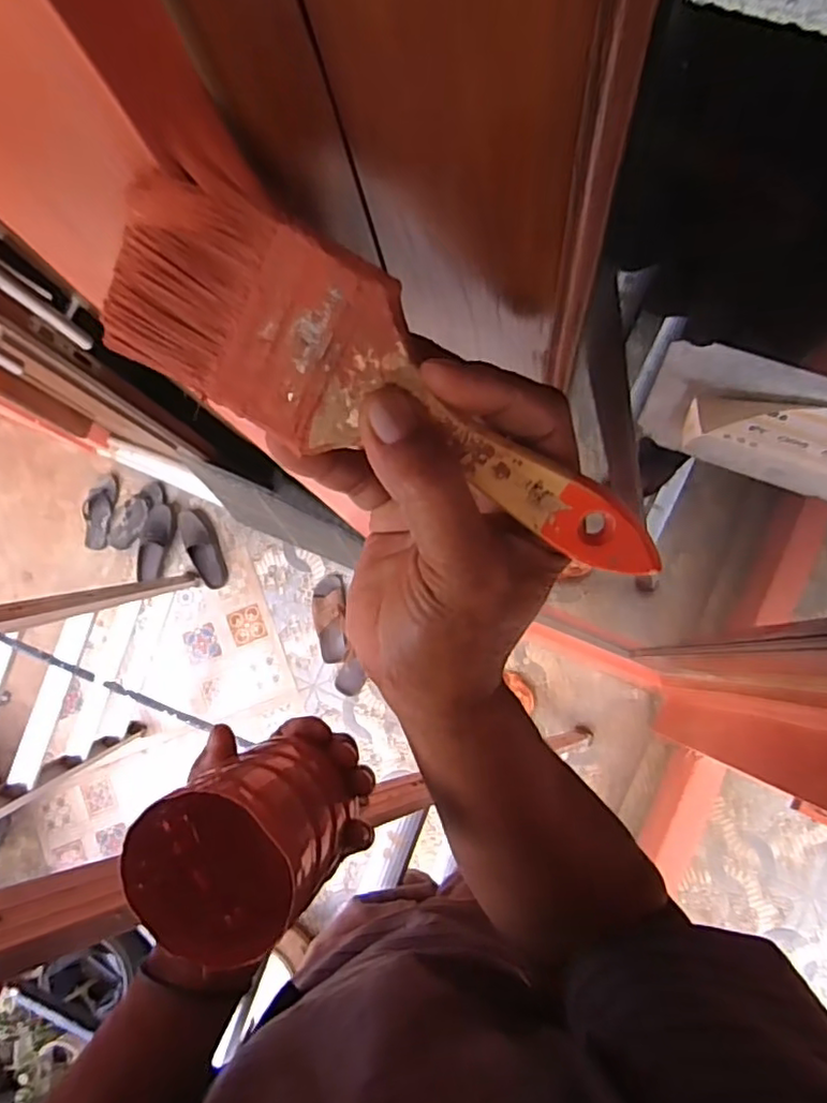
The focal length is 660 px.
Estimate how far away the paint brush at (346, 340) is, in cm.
22.2
